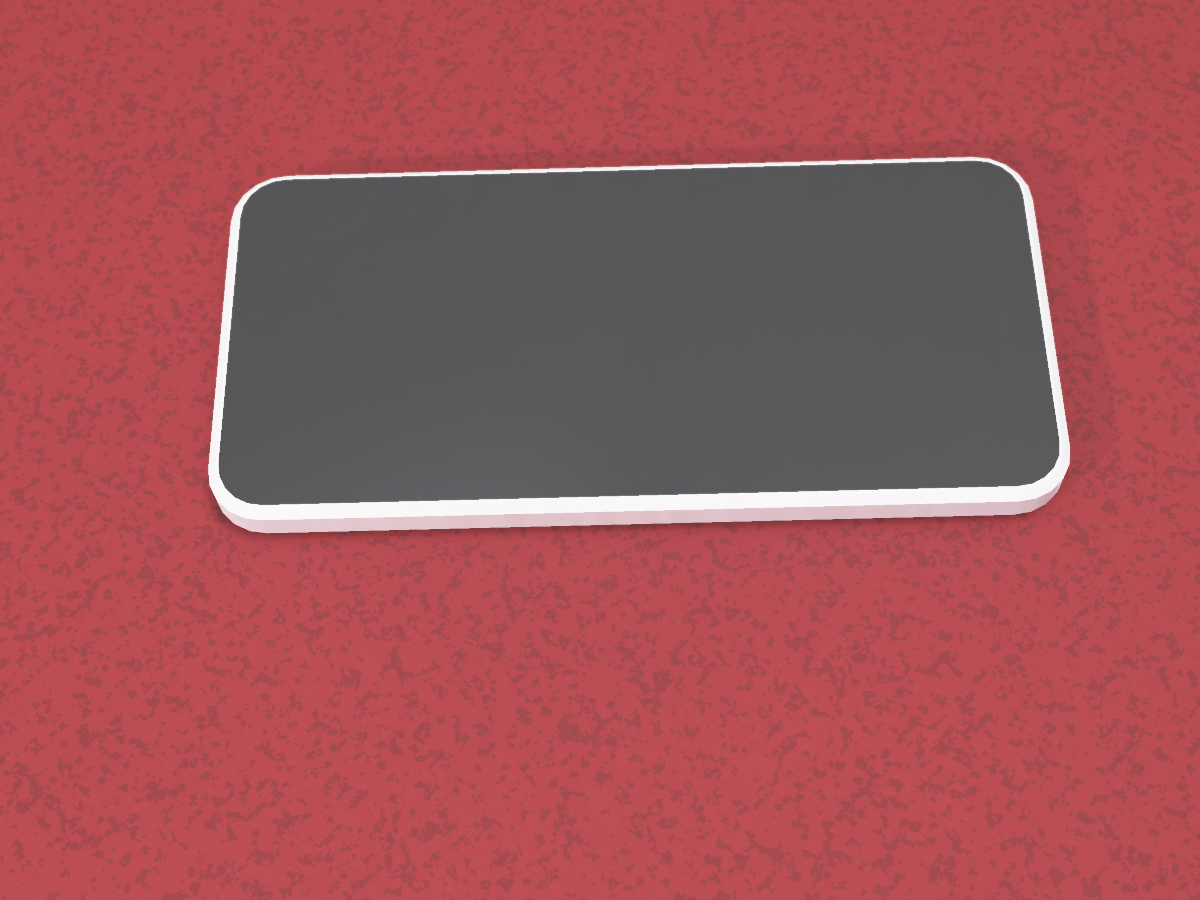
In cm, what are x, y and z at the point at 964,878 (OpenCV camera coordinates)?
(5.5, 6.4, 27.9)

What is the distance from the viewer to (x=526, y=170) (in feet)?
1.090

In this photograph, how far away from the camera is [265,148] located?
1.132ft

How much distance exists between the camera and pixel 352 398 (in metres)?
0.310

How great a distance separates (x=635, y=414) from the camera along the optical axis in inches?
12.11

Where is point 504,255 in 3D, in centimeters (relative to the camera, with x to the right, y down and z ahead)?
(-1.7, -3.4, 32.3)

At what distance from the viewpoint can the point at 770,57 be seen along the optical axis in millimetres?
352

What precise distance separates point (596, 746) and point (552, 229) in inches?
3.64

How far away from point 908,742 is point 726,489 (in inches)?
1.94

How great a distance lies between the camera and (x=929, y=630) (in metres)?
0.297

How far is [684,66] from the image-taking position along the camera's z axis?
352 millimetres

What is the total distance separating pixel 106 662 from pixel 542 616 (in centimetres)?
7.0

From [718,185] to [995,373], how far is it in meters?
0.060

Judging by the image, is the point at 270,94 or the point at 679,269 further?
the point at 270,94

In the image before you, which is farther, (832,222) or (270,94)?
(270,94)

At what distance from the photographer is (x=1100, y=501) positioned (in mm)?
307

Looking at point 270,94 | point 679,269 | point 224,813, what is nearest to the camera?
point 224,813

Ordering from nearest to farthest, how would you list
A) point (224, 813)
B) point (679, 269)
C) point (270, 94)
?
point (224, 813) < point (679, 269) < point (270, 94)

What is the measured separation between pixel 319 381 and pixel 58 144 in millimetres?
79

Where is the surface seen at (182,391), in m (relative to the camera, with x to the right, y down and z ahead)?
(-0.072, -0.010, 0.321)

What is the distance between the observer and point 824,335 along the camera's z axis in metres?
0.314

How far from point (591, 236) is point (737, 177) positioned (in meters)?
0.029

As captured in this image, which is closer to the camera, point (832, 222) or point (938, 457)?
point (938, 457)
